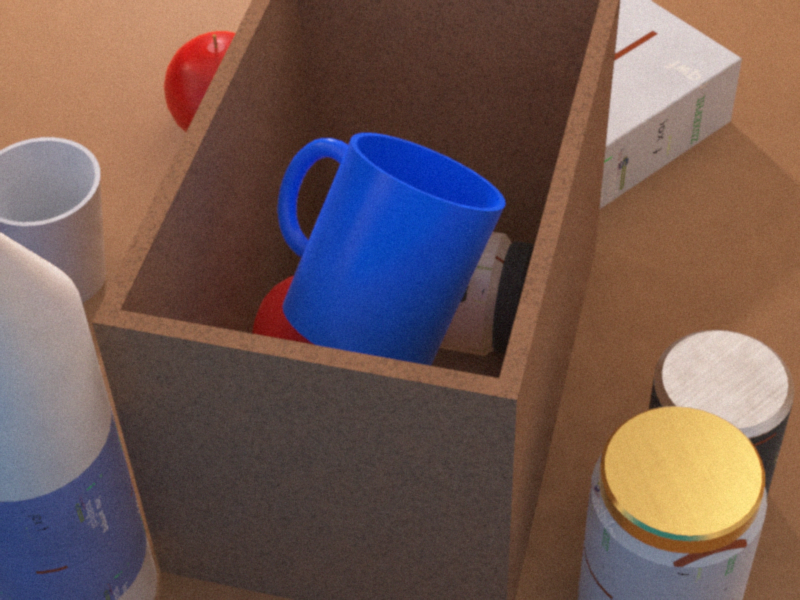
Of the two, the jar near x=673, y=510 and the cup near x=49, y=193, the farther is the cup.
The estimated depth of the mug near x=385, y=246 from the camera is 0.750 m.
The z-distance from the camera to the point at x=260, y=463 is 0.772 m.
The point at x=610, y=140 is at a depth of 1.020 m.
In camera coordinates, the point at x=610, y=156 has a depth of 1.028 m.
As the crow flies, the cup near x=49, y=193 to the point at x=260, y=463 is 0.329 m.
Of the point at x=418, y=138 and the point at x=91, y=47, the lower depth value goes to the point at x=418, y=138.
